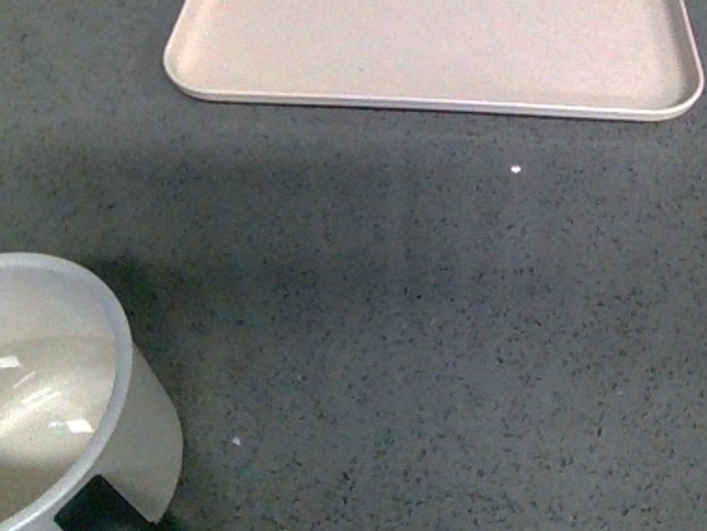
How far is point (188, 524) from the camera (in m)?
0.28
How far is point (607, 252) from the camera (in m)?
0.36
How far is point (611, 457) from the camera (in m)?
0.29
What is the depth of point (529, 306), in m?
0.34
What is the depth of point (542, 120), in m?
0.41
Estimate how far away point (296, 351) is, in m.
0.32
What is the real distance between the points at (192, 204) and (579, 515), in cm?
23.0
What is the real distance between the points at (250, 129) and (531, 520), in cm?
24.3
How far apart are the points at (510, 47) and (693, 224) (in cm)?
16.0
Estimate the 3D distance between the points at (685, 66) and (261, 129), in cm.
24.7
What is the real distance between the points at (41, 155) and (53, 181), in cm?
1.9
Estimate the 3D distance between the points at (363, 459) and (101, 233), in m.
0.17
